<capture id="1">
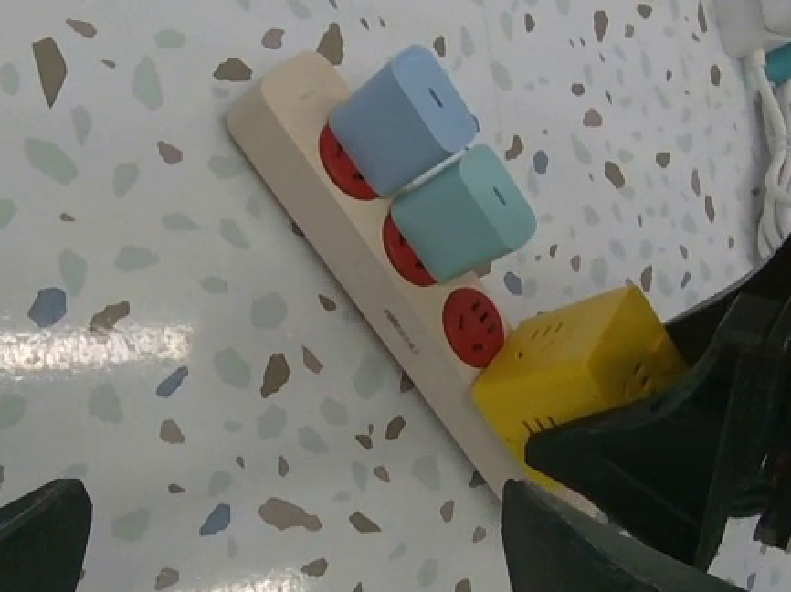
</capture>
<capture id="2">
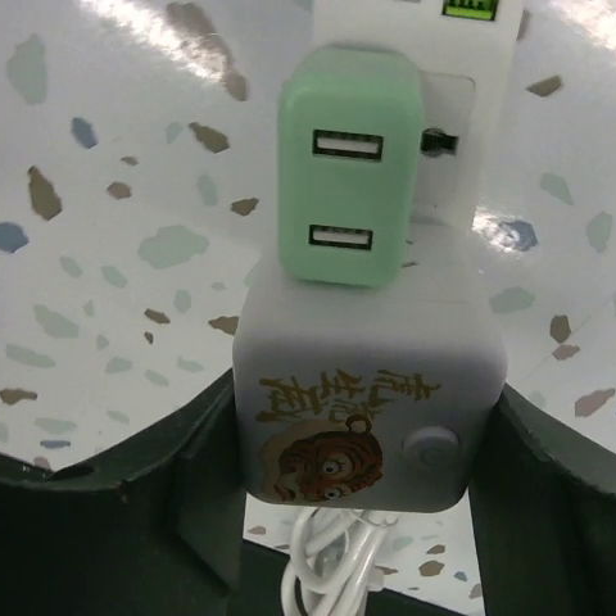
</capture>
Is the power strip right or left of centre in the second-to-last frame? left
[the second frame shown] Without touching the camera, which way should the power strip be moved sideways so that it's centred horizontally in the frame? left
